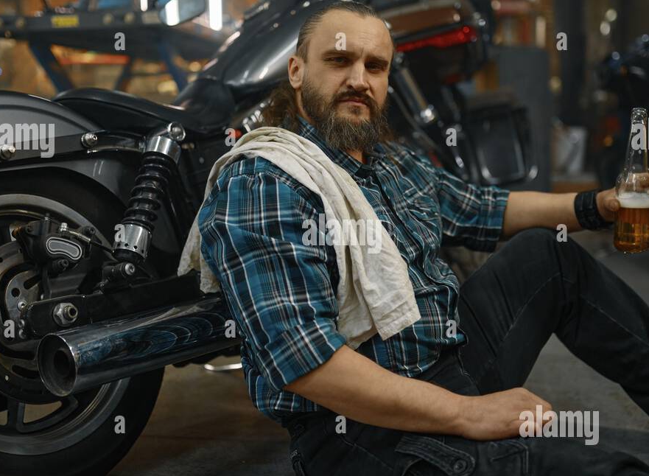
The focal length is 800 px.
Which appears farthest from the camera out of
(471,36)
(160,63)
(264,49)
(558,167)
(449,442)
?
(558,167)

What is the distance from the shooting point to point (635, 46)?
371 centimetres

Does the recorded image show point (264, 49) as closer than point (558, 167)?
Yes

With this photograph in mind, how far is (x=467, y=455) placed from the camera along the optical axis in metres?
1.11

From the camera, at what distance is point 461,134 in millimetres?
2873

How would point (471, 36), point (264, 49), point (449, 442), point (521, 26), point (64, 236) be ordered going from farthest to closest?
point (521, 26), point (471, 36), point (264, 49), point (64, 236), point (449, 442)

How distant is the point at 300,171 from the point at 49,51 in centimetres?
198

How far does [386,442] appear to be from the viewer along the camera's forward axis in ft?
3.91

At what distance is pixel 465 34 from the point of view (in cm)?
266

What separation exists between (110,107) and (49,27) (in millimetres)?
1288

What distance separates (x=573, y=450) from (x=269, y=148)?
25.0 inches

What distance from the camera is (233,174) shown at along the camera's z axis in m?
1.24

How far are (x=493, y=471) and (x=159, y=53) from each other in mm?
2319

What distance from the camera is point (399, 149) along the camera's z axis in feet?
5.29

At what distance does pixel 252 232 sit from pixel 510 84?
4.28 m

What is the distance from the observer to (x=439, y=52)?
8.88 ft

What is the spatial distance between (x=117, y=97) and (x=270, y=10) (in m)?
0.64

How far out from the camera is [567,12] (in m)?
8.50

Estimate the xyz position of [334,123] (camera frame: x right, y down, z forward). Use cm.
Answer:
(2, -20, 137)

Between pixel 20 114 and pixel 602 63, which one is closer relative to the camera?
pixel 20 114

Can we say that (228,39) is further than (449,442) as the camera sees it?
Yes

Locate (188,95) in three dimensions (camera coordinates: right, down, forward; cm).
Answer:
(-32, -33, 186)

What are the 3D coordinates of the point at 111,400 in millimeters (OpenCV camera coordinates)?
(-403, 308, 1504)
